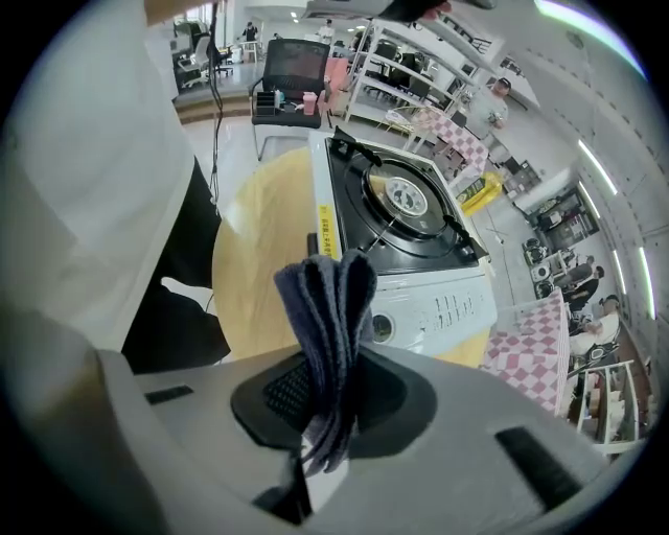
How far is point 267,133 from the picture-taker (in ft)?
4.411

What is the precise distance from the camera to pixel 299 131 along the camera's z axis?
147.1 cm

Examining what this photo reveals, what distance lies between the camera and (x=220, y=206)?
964mm

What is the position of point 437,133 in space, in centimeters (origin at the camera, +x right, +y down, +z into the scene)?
(109.7, -140.2, 123.2)

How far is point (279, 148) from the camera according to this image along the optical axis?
1.298m

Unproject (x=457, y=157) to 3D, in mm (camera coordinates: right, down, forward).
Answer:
(1780, -1549, 1704)

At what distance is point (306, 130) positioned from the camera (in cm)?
150.3

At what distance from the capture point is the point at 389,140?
190.1cm

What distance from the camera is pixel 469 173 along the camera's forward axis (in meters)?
1.266

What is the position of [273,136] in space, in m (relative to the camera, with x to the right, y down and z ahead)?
(-0.669, -1.351, 1.347)

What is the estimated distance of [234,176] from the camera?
1.076m

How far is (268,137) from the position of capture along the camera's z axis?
132.3 centimetres
